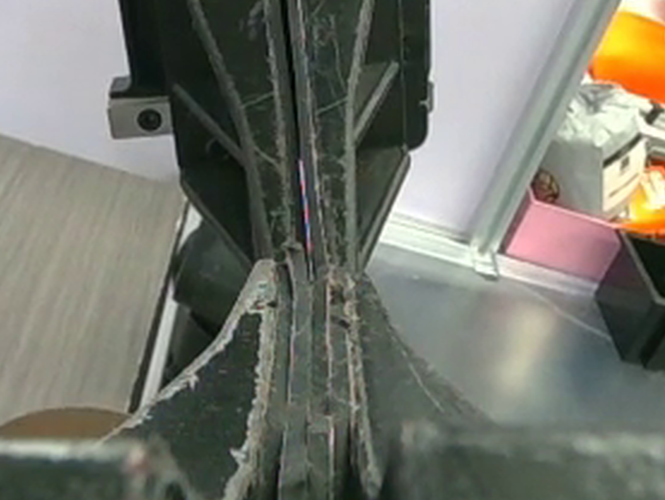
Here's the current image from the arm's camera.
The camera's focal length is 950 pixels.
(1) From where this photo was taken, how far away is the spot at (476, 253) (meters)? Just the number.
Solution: 0.961
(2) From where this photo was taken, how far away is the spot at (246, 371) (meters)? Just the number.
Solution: 0.100
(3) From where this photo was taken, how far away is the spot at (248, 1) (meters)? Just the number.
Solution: 0.169
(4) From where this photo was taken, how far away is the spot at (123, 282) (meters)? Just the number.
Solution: 0.747
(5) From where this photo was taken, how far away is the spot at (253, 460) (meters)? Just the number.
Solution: 0.076
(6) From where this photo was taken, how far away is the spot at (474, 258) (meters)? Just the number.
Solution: 0.951
